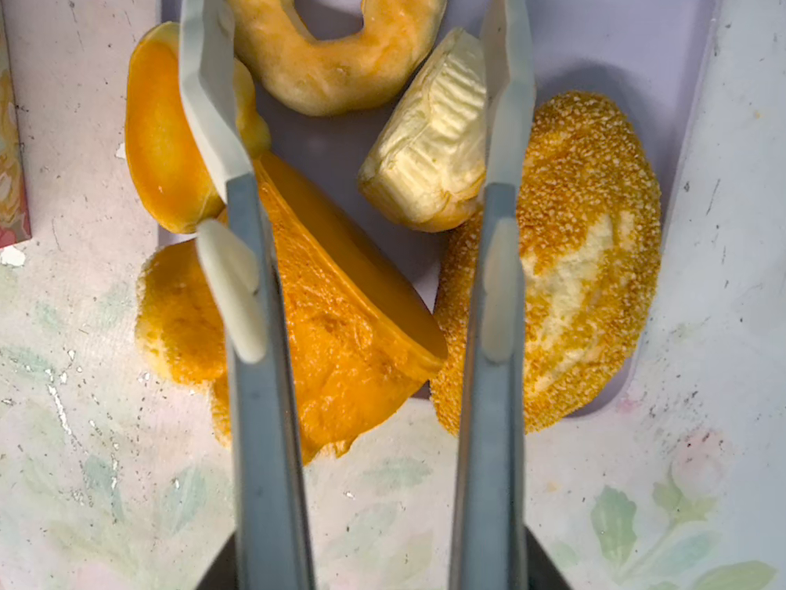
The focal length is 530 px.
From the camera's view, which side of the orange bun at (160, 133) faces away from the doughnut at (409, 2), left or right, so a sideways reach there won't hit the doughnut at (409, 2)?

left

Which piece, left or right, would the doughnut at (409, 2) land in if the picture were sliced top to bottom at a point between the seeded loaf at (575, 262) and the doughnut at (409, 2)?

left

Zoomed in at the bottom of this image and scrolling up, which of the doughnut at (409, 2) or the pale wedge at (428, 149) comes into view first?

the pale wedge

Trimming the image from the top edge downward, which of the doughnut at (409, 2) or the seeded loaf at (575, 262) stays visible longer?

the seeded loaf

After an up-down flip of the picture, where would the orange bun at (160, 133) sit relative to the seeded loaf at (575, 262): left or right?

left

